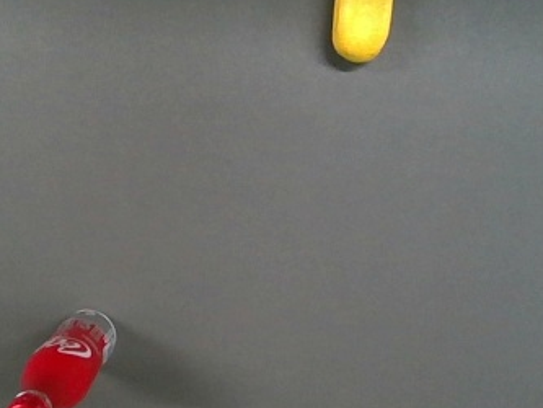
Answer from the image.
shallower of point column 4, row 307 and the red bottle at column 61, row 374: The red bottle at column 61, row 374
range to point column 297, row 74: 22 inches
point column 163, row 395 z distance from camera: 23 inches
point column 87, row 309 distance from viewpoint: 23 inches
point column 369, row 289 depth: 23 inches
